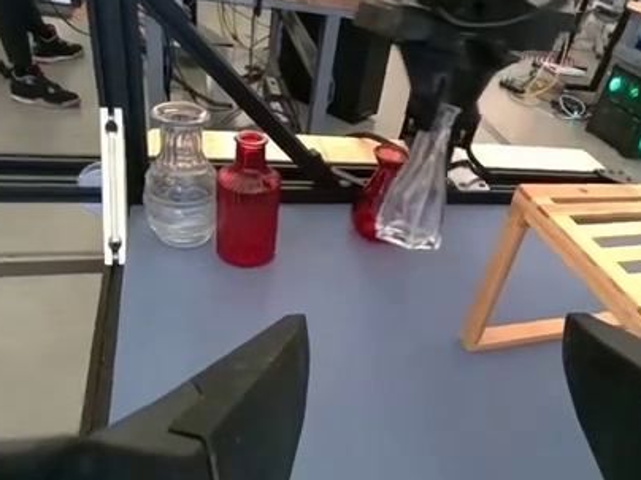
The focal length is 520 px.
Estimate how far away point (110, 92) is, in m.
0.472
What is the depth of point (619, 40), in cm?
328.0
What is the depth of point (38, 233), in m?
1.674
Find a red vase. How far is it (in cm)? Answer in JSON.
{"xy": [248, 195], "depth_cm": 46.6}
